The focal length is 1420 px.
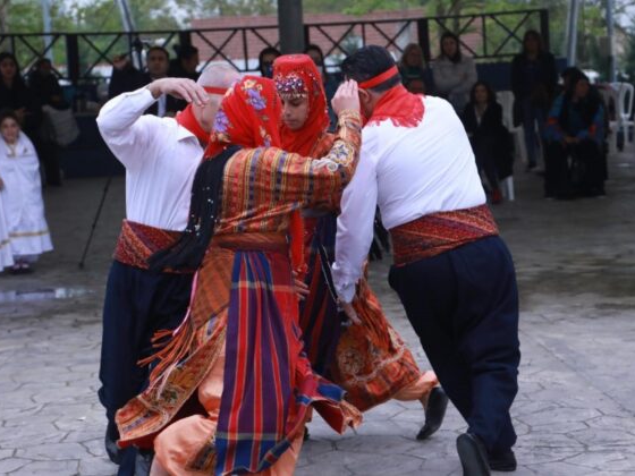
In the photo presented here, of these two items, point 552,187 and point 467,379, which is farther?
point 552,187

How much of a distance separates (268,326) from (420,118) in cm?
100

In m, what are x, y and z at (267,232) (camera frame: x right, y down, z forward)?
(-0.16, -0.02, 4.57)

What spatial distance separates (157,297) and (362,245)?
0.76 metres

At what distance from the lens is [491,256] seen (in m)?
4.95

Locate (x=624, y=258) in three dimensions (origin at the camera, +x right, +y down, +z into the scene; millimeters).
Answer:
(2222, 152, 10265)

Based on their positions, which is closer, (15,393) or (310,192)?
(310,192)

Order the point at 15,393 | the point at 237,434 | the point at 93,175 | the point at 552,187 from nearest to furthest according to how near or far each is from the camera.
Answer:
the point at 237,434 < the point at 15,393 < the point at 552,187 < the point at 93,175

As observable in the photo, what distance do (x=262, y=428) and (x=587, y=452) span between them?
1513 millimetres

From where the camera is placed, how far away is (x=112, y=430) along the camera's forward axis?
212 inches

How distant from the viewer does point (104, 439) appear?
5.85 m

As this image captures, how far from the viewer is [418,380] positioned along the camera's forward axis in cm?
557

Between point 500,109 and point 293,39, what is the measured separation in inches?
178

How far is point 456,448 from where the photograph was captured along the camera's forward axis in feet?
17.4

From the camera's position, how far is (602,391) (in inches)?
248

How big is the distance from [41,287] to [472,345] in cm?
615

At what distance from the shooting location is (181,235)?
4.93m

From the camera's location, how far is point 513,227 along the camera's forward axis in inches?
490

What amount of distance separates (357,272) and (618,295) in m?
4.11

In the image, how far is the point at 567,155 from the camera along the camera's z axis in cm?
1446

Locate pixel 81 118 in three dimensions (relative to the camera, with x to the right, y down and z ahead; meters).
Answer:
(-3.34, -1.69, 20.13)

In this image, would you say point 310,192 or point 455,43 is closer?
point 310,192

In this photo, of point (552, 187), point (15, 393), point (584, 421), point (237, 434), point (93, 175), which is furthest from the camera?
point (93, 175)
